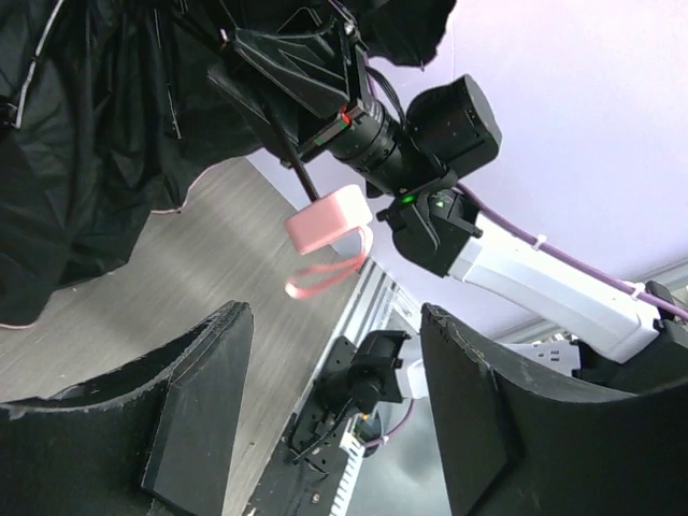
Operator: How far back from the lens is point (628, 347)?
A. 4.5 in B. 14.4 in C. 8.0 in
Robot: B.
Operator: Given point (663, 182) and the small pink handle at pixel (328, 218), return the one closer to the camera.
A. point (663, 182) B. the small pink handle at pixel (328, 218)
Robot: B.
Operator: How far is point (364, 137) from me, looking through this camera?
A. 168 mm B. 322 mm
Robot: B.
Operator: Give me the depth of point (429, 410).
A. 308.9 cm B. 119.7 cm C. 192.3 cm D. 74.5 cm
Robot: D.
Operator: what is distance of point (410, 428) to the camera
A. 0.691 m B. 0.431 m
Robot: A.
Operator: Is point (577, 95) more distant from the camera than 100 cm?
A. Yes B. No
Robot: B.
